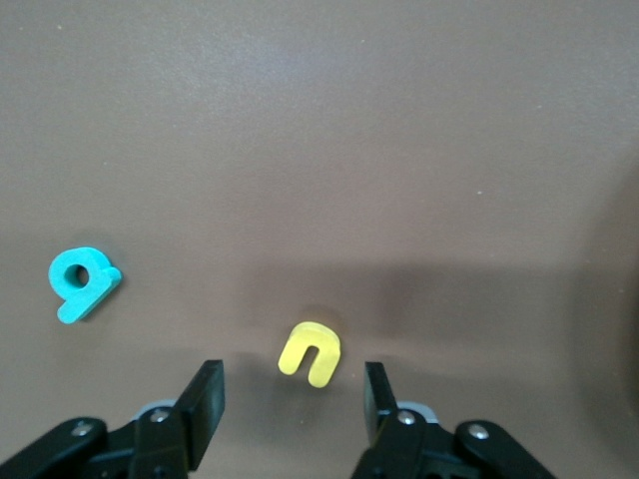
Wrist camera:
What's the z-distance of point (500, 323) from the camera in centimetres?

16.6 centimeters

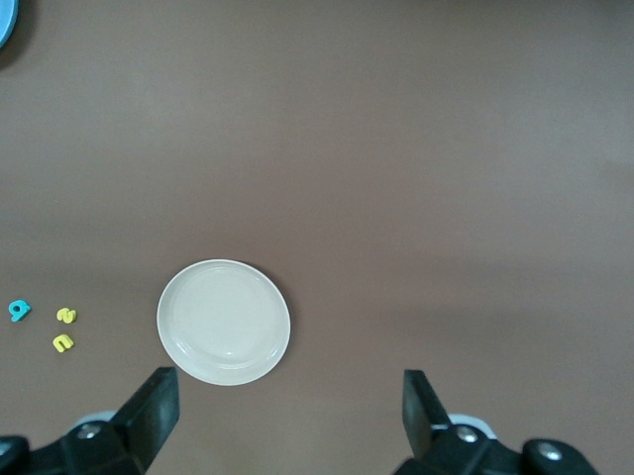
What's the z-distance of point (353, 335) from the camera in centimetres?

58.8 centimeters

